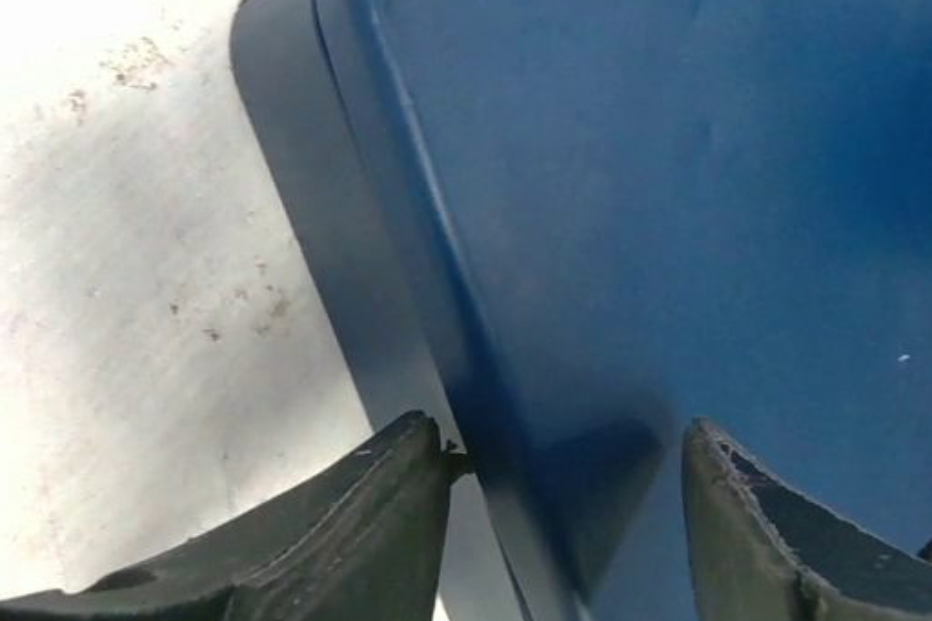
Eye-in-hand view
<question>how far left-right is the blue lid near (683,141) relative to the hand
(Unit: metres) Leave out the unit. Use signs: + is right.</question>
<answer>0.023</answer>
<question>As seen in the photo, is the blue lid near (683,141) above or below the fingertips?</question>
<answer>above</answer>
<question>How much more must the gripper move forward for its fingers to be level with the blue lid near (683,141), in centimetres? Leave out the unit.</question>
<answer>4.1</answer>
